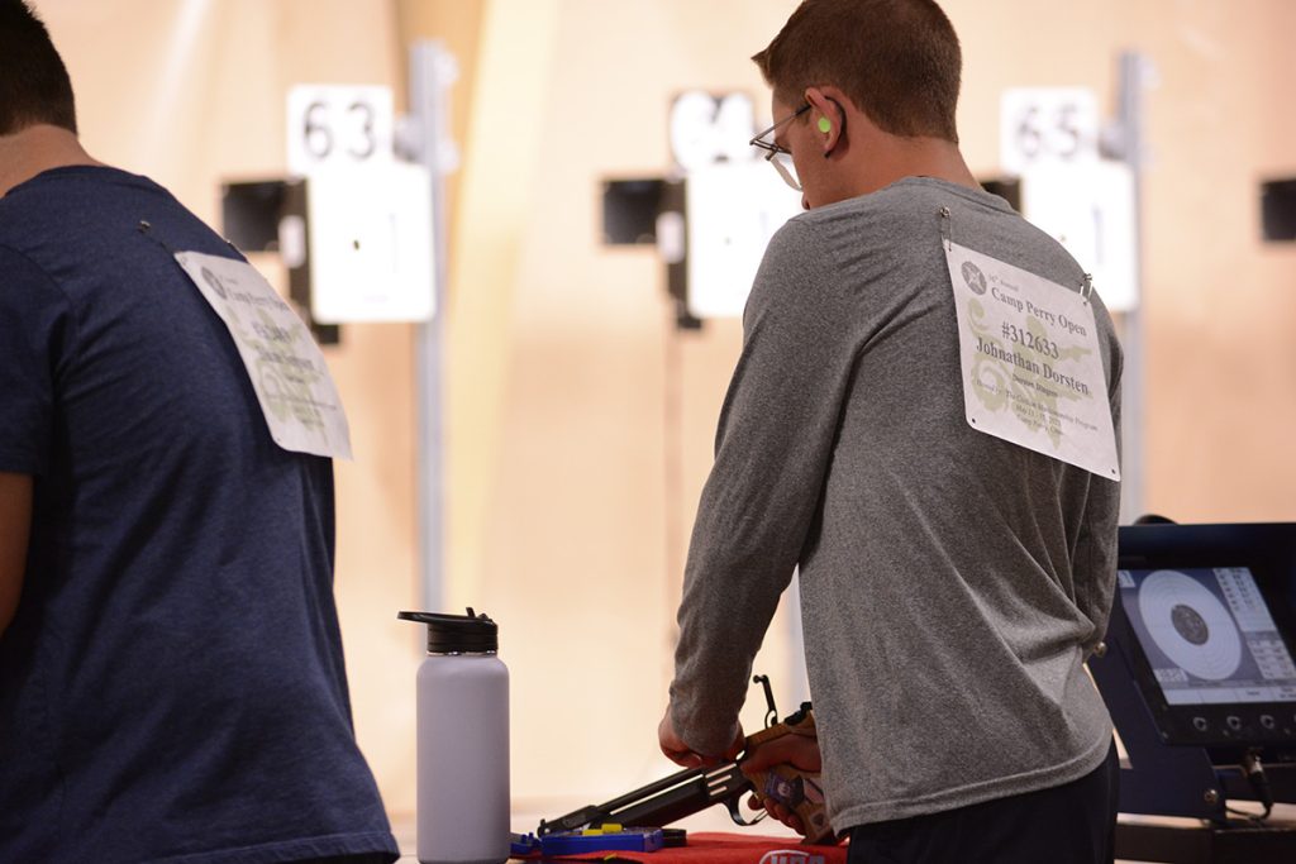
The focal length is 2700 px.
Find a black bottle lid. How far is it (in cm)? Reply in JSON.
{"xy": [456, 633], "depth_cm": 268.7}
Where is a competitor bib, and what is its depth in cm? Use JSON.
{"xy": [1030, 363], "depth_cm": 257.0}
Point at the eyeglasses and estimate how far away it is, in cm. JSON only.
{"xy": [780, 152], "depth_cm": 268.4}
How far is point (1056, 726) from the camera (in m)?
2.466
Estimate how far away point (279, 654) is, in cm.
248.2
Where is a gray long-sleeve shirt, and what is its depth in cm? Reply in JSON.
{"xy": [900, 525], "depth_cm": 245.3}
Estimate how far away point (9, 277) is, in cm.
242.0
